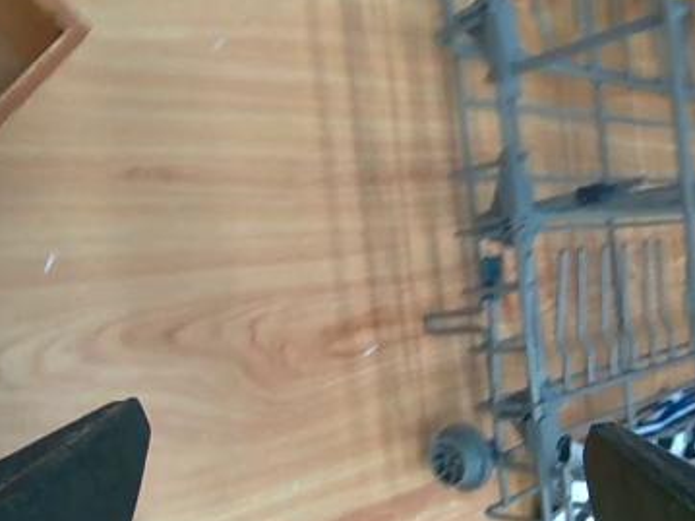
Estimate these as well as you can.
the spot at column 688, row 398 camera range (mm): 569
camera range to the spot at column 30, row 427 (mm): 280
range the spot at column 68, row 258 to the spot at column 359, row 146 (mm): 162
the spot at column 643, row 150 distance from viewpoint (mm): 574
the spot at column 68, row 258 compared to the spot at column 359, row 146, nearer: spot at column 68, row 258
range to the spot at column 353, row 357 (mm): 382
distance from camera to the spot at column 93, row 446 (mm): 120
